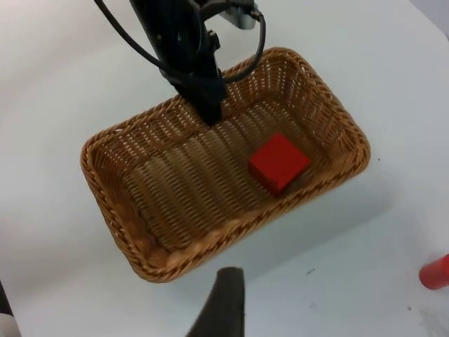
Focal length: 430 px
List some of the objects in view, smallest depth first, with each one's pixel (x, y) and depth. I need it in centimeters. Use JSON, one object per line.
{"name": "red cylinder", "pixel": [435, 275], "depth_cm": 46.2}
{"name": "red cube", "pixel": [277, 162], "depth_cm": 47.8}
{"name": "brown wicker basket", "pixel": [172, 190], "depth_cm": 52.2}

